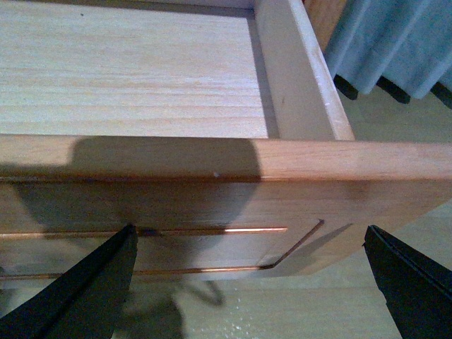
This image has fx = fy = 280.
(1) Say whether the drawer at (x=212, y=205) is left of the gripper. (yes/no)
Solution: yes
